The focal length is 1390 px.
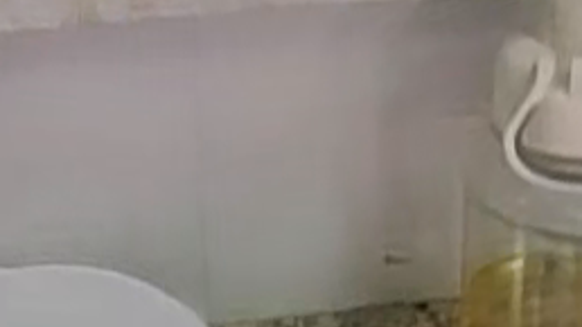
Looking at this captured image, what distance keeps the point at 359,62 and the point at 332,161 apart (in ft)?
0.268

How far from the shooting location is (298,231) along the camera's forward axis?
0.742 metres

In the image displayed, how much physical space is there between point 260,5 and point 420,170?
0.178 meters

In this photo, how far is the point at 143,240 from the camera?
72.6cm

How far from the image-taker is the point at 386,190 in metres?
0.721

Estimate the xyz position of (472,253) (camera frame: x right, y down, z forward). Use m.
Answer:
(0.081, 0.040, 0.624)

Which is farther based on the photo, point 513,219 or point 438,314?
point 438,314

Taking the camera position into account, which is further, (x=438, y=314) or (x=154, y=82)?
(x=438, y=314)

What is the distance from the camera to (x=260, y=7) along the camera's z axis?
1.850ft

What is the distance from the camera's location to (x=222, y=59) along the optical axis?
23.52 inches

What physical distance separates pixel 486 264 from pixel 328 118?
0.101m

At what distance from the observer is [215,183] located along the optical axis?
27.58 inches

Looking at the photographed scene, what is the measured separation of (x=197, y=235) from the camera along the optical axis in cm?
73.3

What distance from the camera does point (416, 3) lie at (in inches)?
22.85

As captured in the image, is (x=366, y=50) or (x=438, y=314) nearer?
(x=366, y=50)

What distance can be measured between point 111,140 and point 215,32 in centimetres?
11.1

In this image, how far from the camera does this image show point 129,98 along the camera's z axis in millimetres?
619

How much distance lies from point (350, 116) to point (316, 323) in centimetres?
10.4

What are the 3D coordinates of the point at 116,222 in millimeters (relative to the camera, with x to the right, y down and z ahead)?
(-89, 30, 709)

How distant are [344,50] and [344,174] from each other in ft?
0.344

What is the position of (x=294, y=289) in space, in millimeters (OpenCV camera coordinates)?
(2, 71, 785)
